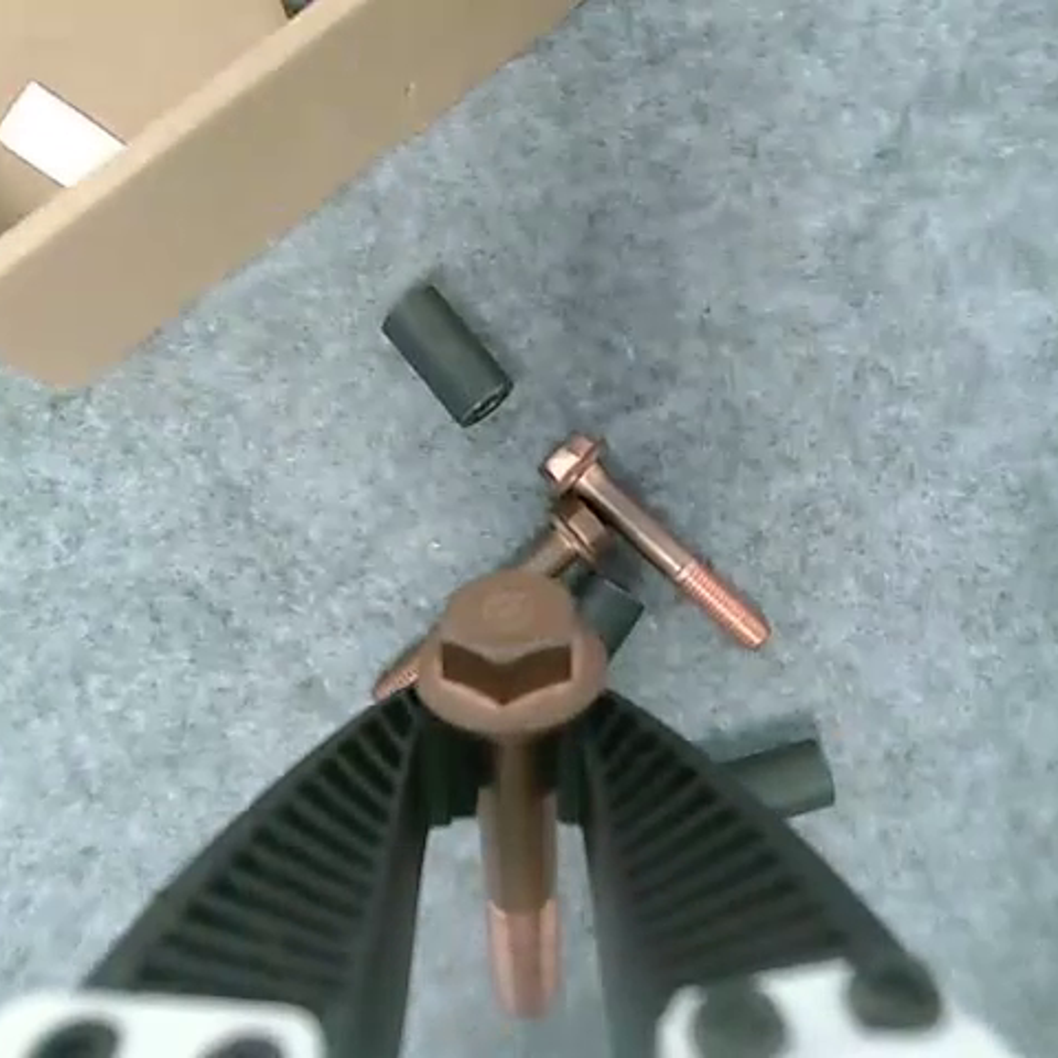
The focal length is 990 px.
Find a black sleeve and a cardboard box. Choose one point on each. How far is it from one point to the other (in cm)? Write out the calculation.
Black sleeve: pixel (446, 360), depth ≈ 25.3 cm
Cardboard box: pixel (195, 186), depth ≈ 21.8 cm
Difference across the image ≈ 6.0 cm
Depth difference = 25.3 − 21.8 = 3.5 cm
Distance = √(difference across the image² + depth difference²) = √(6.0² + 3.5²) = 6.9 cm
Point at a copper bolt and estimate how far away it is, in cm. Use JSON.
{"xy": [512, 673], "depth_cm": 12.3}
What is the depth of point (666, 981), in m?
0.078
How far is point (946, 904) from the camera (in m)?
0.266
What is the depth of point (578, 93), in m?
0.273
